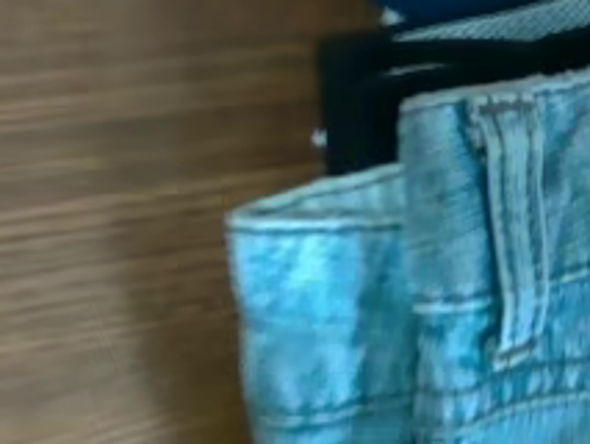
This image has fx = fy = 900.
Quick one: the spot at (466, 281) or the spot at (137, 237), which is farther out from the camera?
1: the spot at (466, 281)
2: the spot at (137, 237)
2
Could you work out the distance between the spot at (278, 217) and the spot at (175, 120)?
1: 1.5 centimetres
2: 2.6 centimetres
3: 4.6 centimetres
3
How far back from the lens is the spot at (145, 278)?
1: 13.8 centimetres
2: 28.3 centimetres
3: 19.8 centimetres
3
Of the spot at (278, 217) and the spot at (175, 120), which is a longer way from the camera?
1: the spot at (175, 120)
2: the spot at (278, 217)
1
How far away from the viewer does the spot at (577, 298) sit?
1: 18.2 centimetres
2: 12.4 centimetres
1
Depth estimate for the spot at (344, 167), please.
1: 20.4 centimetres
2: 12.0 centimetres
1
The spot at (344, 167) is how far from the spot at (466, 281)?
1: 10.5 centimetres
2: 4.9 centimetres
2
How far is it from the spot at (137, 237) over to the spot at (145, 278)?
0.9 centimetres
